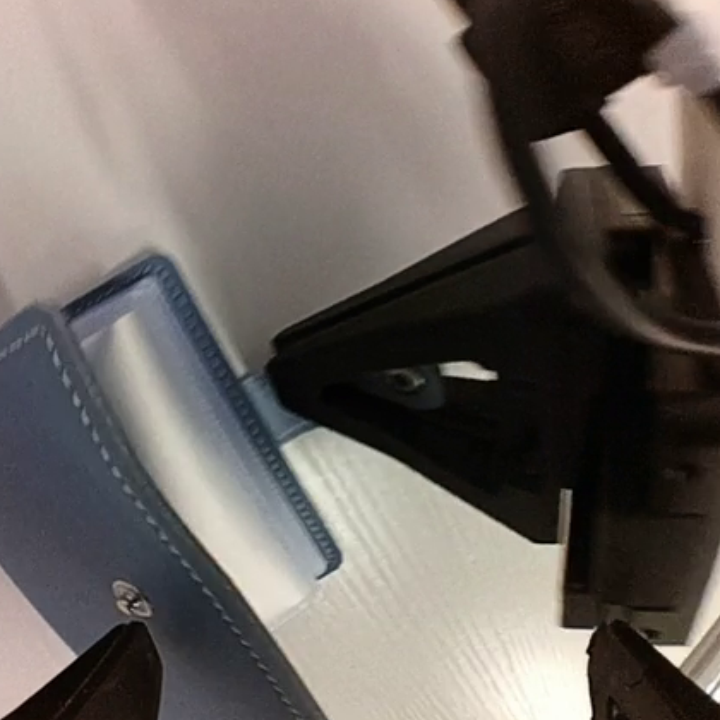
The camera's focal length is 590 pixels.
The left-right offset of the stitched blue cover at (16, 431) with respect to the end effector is 0.07 meters left.
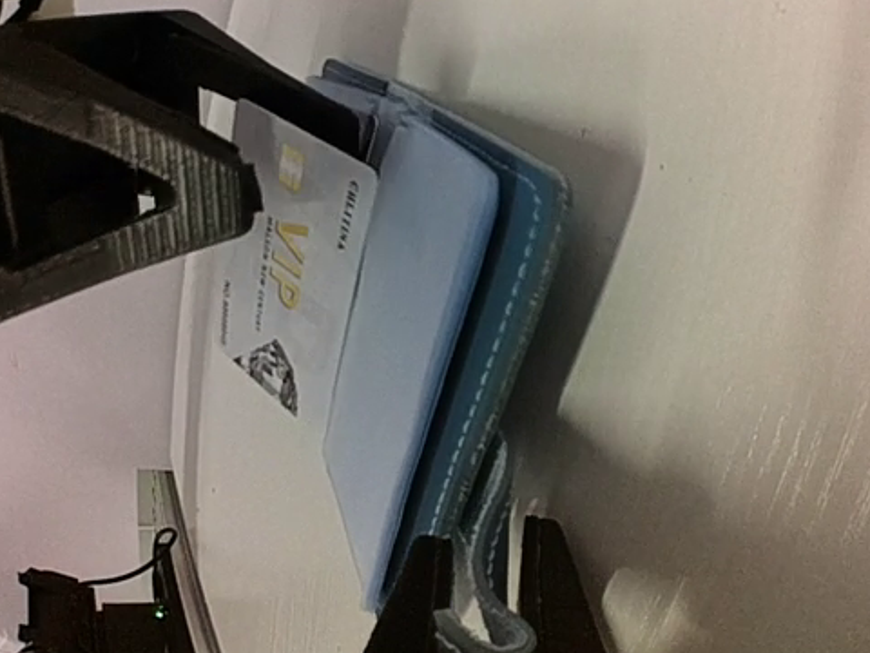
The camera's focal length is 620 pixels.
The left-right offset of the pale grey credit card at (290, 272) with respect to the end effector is 0.04 meters left.
